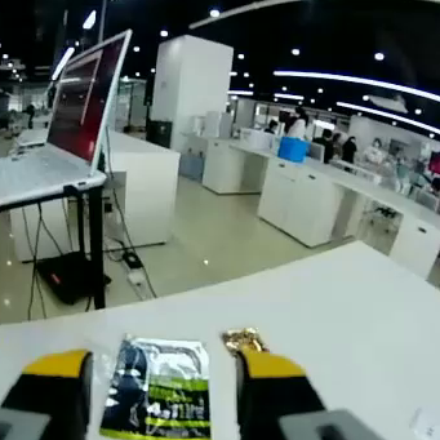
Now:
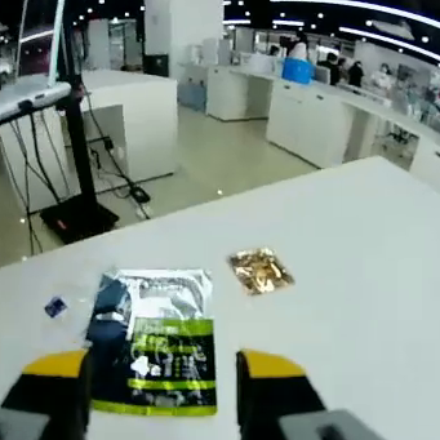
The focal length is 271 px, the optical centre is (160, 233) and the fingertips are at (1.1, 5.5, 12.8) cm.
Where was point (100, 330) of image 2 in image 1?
[123, 382]
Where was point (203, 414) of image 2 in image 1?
out of view
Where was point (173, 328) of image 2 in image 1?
[179, 384]
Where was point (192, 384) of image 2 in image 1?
[193, 423]
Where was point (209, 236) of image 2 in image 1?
[207, 315]
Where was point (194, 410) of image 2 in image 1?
out of view
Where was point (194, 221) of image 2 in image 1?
[196, 301]
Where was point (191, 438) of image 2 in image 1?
out of view
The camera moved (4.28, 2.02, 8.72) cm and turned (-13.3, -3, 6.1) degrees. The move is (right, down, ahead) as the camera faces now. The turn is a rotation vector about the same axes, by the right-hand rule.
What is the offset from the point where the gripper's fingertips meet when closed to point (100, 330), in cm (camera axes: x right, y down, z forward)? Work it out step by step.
In image 1: (123, 382)
Lens distortion: large, but it mostly cancels out here
Without the rotation = (123, 382) rotated by (13.3, 3, -6.1) degrees = (151, 310)
Disparity in x = 151 − 100 = 51 px
Pixels from centre = 151 − 160 = -9 px
Depth = (focal length × move right − pixels from centre × move ahead) ÷ disparity = (271 × 4.28 − (-9) × 8.72) ÷ 51 = (1159.88 − (-78.48)) ÷ 51 = 1238.36 ÷ 51 = 24.3 cm
Right of the camera ≈ -5.8 cm
Down from the camera ≈ 9.4 cm
Offset = (right, down, depth) − fingertips = (-5.8, 9.4, 24.3) − (1.1, 5.5, 12.8) = (-6.9, 3.9, 11.5) cm
Between the fingers? no
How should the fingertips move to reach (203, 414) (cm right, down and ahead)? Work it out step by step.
In image 1: out of view, so can't triangulate
Depth by eye ≈ 17.3 cm
Right of the camera ≈ 3.3 cm
Down from the camera ≈ 14.1 cm
Offset = (right, down, depth) − fingertips = (3.3, 14.1, 17.3) − (1.1, 5.5, 12.8) = (2.2, 8.6, 4.5) cm
Between the fingers? no
